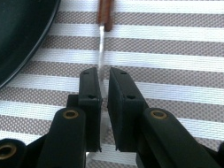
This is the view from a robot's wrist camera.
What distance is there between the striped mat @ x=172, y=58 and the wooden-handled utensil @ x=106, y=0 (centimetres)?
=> 6.7 centimetres
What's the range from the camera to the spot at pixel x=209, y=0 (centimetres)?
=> 15.5 centimetres
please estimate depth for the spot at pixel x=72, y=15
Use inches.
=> 6.1 inches
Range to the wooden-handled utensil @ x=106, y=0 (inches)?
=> 5.9 inches
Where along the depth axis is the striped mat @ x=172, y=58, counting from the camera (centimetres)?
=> 14.7 centimetres
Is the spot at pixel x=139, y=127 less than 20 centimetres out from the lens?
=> Yep
